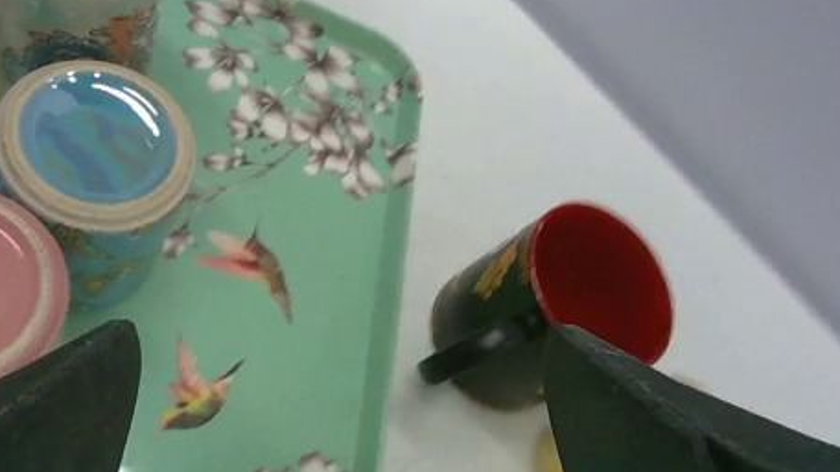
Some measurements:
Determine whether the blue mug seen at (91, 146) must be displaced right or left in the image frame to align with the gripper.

Right.

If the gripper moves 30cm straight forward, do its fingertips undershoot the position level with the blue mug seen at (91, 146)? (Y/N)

N.

